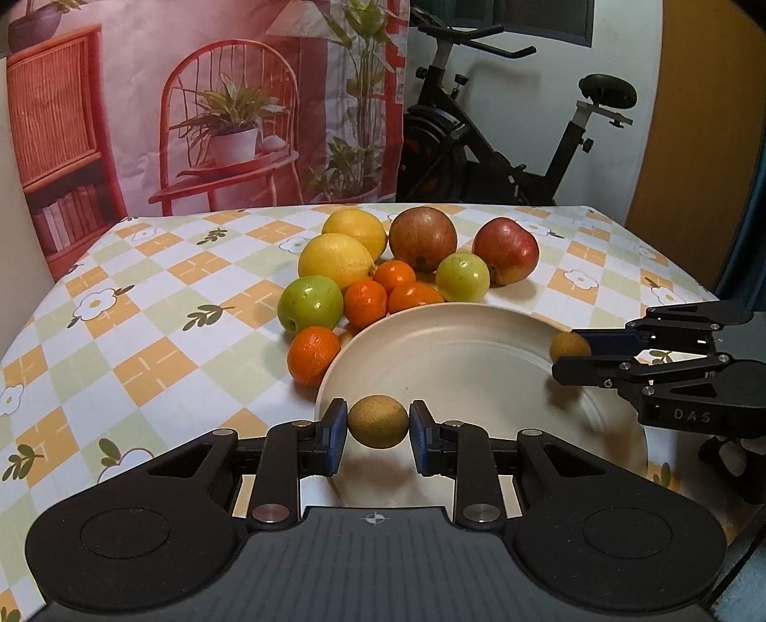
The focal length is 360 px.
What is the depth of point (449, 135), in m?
1.199
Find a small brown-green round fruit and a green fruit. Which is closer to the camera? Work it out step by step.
Small brown-green round fruit: at (378, 422), depth ≈ 14.0 cm
Green fruit: at (312, 301), depth ≈ 24.3 cm
Compare the depths: 14.0 < 24.3
Answer: small brown-green round fruit
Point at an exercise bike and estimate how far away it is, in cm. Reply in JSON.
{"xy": [437, 171], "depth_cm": 133.7}
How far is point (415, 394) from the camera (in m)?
0.221
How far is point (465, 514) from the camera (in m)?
0.061
